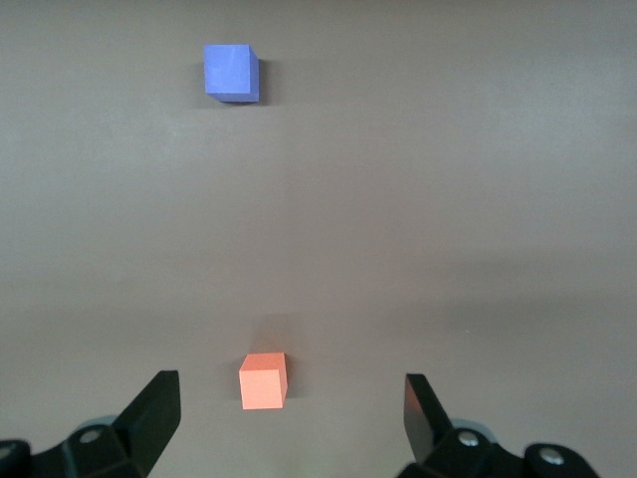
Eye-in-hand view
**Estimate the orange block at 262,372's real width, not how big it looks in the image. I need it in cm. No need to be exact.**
7 centimetres

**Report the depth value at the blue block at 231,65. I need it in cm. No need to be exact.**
50 centimetres

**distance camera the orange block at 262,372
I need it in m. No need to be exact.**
0.57 metres

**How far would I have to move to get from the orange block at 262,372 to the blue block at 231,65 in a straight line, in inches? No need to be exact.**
17 inches

